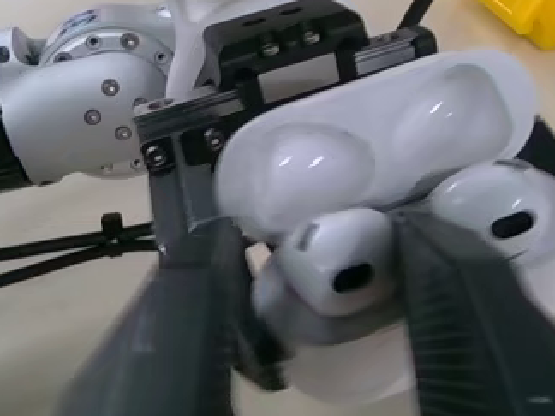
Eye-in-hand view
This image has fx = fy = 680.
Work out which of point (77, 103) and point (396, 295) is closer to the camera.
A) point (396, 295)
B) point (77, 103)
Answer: A) point (396, 295)
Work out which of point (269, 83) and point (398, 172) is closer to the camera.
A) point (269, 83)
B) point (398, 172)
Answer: B) point (398, 172)
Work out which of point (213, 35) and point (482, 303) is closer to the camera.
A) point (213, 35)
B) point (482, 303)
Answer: B) point (482, 303)
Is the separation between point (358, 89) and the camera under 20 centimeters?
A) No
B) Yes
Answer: B) Yes
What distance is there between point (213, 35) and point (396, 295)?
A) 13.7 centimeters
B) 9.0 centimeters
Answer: B) 9.0 centimeters
